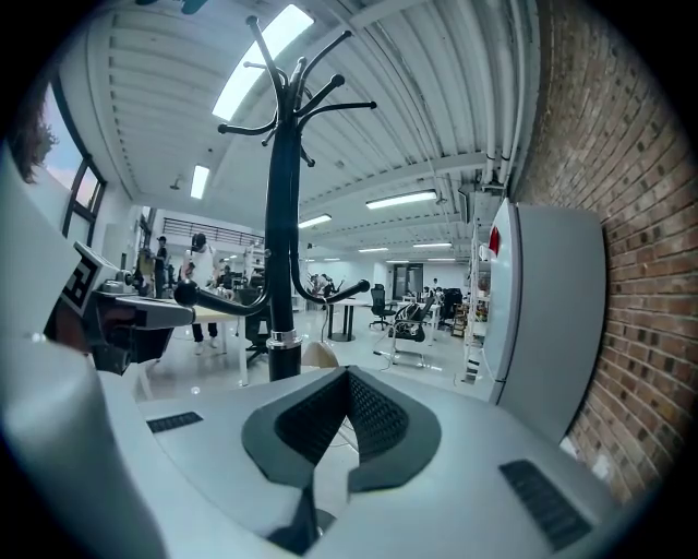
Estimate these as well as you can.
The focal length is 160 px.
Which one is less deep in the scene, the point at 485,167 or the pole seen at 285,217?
The pole seen at 285,217.
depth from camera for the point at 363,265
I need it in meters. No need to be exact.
About 5.4 m.
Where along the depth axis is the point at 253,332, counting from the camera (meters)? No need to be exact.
About 1.7 m.
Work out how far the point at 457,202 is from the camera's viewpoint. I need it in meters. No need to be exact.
About 3.0 m.
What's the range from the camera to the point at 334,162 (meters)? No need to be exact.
About 2.2 m.
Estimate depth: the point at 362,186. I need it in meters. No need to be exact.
About 2.6 m.
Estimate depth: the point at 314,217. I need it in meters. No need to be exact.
About 3.7 m.
